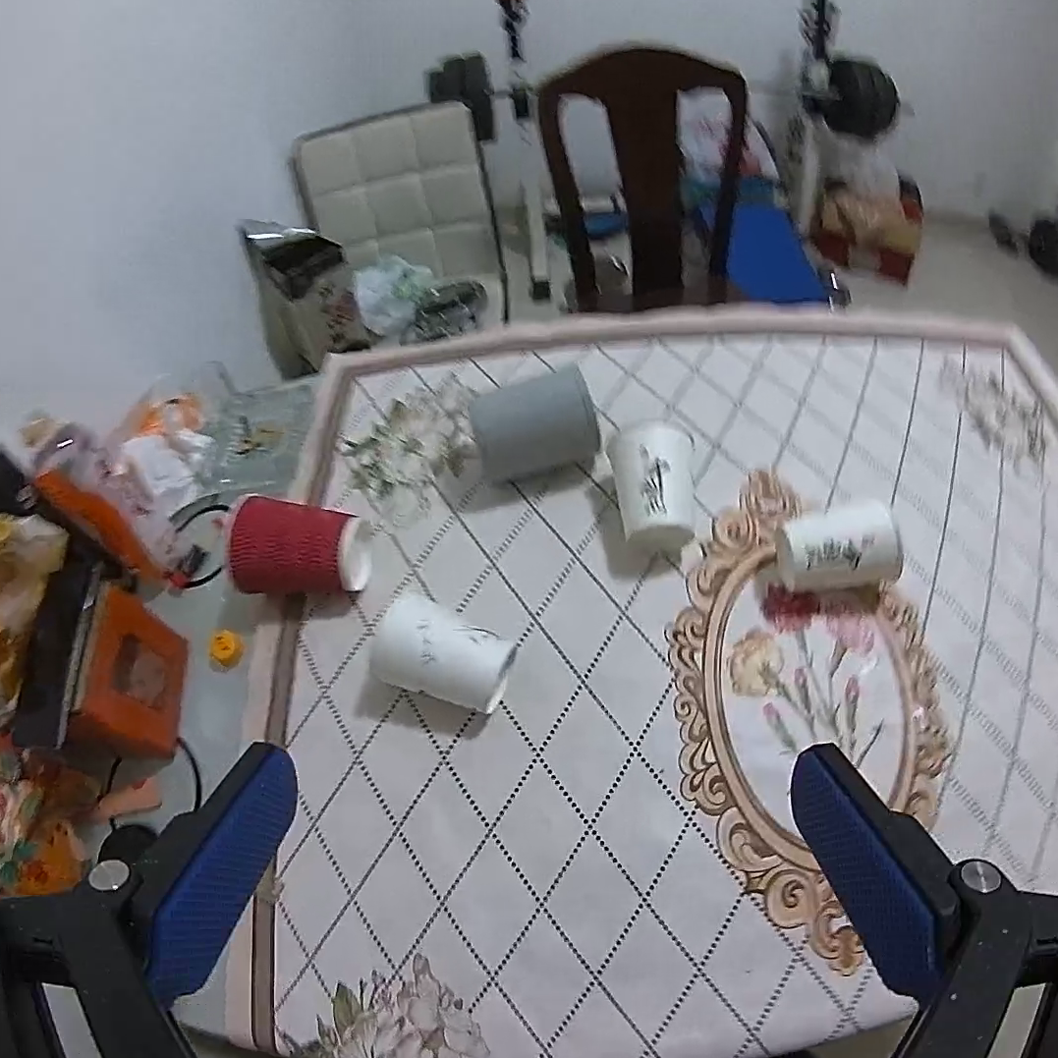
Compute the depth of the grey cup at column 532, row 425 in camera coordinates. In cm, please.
Depth: 48.5cm.
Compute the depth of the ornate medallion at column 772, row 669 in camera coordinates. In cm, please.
Depth: 42.4cm.
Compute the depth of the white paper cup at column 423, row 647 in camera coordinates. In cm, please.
Depth: 40.1cm.
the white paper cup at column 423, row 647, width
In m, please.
I'd put it at 0.059m.
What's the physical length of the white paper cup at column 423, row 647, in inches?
Roughly 3.7in at its longest.
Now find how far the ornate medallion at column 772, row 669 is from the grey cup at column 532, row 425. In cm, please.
About 27.1cm apart.
